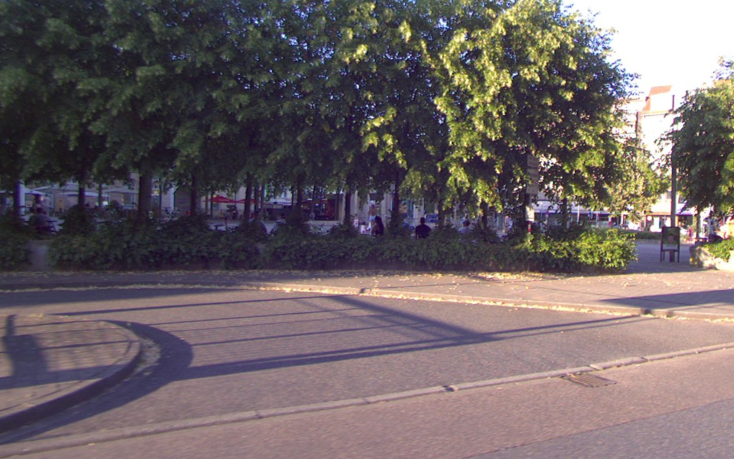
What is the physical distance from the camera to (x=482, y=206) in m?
15.4

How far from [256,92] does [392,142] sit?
3.32 m

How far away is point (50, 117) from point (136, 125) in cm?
173

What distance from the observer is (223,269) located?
1271 cm

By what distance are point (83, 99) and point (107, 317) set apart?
591 centimetres

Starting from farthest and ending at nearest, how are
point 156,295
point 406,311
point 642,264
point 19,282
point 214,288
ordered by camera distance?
point 642,264, point 19,282, point 214,288, point 156,295, point 406,311

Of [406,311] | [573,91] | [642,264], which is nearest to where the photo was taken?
[406,311]

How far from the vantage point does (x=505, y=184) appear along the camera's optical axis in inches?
582

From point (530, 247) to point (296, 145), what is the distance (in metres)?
6.71

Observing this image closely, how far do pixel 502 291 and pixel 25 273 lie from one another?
948 cm

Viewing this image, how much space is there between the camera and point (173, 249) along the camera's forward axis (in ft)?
44.0

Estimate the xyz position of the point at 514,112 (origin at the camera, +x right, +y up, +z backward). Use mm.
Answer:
(3719, 2841, -14038)

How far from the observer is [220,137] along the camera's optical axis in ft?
43.7

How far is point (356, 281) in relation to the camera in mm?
11234

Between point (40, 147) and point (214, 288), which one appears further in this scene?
point (40, 147)

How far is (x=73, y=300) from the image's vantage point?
921 cm

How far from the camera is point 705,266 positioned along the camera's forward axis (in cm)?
1661

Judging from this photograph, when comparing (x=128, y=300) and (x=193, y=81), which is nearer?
(x=128, y=300)

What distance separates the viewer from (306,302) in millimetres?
9319

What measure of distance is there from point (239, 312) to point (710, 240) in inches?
647

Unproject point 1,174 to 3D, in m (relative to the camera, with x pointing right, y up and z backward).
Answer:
(-9.51, 1.40, -15.29)

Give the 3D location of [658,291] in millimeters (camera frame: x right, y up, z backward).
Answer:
(6019, -1217, -11427)

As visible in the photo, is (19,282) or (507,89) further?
(507,89)
